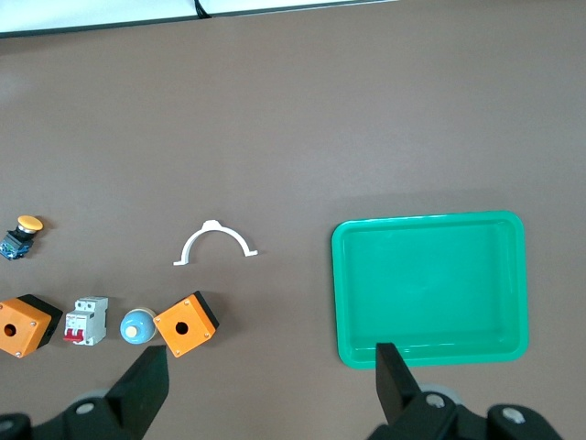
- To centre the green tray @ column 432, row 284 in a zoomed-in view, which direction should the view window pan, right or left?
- right
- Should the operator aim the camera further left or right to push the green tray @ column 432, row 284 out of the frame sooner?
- left
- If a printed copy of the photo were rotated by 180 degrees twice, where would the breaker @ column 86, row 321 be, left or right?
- left
